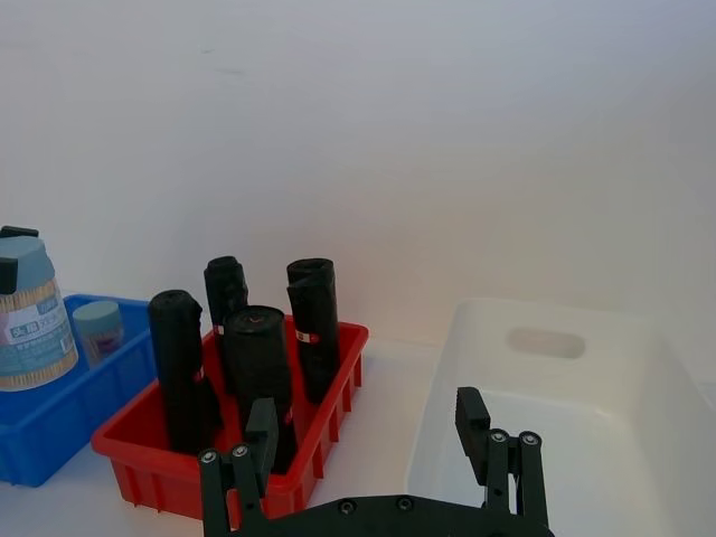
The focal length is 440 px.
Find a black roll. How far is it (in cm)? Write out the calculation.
Location: (311, 276)
Opposite edges: (296, 332), (338, 329)
Size in the image = √((338 − 296)² + (332 − 329)²) = 42 px
Actual size ≈ 4.3 cm
Distance = focal length × actual size / size in the image = 440 × 4.3 / 42 = 45.0 cm
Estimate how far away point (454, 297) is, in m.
0.57
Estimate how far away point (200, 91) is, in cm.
56.7
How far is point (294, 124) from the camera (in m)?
0.55
